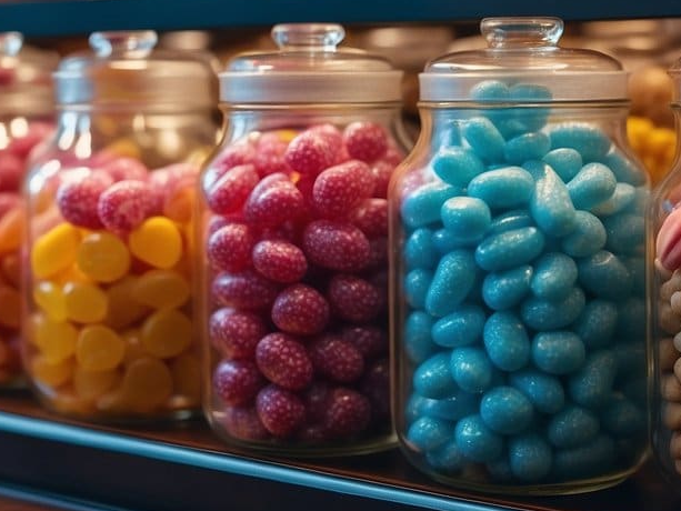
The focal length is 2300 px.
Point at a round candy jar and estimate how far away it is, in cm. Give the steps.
Pixel: (519, 269)
Opposite edges: (519, 18), (523, 491)
Size in pixels = sqrt((523 - 519)^2 + (491 - 18)^2) = 473 px
Real size: about 25.2 cm
Depth = focal length * real size / size in pixels = 2300 * 25.2 / 473 = 122.5 cm
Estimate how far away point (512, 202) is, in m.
1.218
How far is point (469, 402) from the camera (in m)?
1.223
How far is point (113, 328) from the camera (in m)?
1.382
